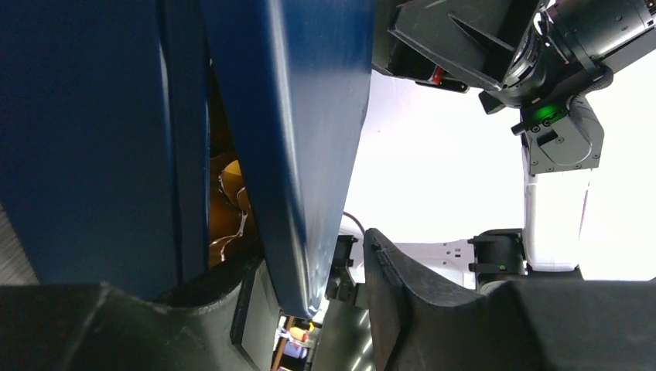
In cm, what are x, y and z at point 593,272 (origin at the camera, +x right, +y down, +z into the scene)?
(70.9, 22.6, 88.1)

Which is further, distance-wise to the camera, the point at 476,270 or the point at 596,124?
the point at 476,270

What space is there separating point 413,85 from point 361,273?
39.1 cm

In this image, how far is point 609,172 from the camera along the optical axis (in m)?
0.708

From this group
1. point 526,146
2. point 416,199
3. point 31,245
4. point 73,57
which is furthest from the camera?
point 416,199

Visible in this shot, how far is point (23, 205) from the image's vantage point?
9.3cm

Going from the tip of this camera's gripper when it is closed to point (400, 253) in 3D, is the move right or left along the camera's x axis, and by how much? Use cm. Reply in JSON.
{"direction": "right", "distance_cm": 2.5}

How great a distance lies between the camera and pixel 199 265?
104 mm

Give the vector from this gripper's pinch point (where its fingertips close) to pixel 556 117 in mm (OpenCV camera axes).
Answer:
(202, -79, 139)

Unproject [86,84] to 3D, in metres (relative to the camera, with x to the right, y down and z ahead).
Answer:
(-0.051, -0.022, 0.070)

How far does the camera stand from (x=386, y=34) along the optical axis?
0.821 feet

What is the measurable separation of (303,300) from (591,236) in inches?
37.97

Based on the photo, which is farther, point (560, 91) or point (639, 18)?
point (560, 91)

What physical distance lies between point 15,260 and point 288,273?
0.277 feet

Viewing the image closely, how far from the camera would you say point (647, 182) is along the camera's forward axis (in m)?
0.703

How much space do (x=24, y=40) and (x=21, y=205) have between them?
5.2 cm

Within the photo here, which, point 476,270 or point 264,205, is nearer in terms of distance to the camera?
point 264,205

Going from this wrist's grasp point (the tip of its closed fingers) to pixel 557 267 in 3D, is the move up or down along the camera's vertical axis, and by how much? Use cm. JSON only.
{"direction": "down", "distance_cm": 8.6}

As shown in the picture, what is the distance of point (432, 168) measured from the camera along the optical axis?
31.73 inches

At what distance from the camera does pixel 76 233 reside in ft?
0.323

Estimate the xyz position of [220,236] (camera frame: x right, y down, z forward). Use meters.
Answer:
(-0.044, 0.020, 0.137)

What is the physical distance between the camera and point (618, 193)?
0.732 meters

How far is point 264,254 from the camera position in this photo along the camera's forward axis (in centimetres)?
10.0

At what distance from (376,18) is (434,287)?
8.72 inches

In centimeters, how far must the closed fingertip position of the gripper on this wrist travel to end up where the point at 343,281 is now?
44.6

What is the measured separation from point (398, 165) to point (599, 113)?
0.405 m

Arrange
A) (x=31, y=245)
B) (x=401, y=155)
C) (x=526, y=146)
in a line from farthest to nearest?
(x=401, y=155), (x=526, y=146), (x=31, y=245)
